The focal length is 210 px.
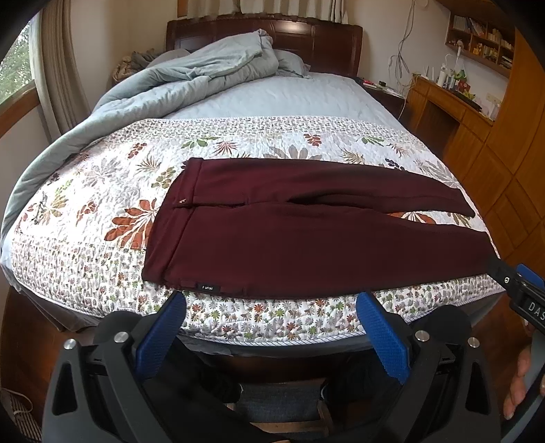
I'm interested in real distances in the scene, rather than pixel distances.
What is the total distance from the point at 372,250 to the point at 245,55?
1.298m

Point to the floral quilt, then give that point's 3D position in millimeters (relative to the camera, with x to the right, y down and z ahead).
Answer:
[99, 189], at (-479, -95, 439)

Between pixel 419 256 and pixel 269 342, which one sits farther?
pixel 419 256

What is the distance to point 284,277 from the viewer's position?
327 mm

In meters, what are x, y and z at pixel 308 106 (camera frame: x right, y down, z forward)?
(0.170, -0.542, 0.886)

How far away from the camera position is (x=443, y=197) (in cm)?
47.7

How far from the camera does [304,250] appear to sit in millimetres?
359

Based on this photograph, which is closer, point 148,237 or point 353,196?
point 148,237

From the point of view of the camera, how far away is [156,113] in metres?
0.749

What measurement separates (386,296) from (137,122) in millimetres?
1007

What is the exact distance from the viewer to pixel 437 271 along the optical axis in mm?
338

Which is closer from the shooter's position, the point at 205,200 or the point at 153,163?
the point at 205,200

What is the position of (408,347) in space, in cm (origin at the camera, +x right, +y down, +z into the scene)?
(5.6, 5.0, 6.2)

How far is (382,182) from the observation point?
1.609 ft

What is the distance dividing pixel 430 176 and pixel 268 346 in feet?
2.268

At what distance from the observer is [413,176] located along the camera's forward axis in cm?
52.1

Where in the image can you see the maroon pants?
(306, 234)

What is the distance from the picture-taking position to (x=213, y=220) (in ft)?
1.282

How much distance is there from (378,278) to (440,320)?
6.32 inches
